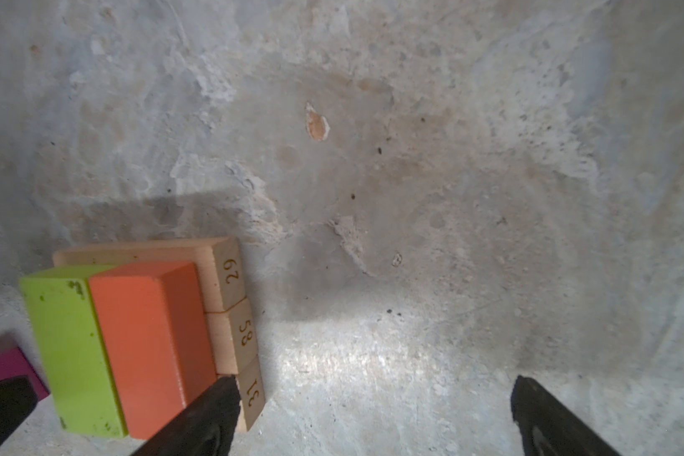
Which side edge of the image does the small tan cube at pixel (250, 378) manage to be nearer to than the orange block at pixel (146, 296), left or right?
Answer: right
A person stands in front of the camera, facing it. Which of their hands, right or left, is farther from the small tan block at pixel (230, 326)?
Answer: left
Suppose a calibration error shifted a marker from the small tan cube at pixel (250, 378) to the orange block at pixel (146, 296). In which direction is the shift, left or right?
Answer: left
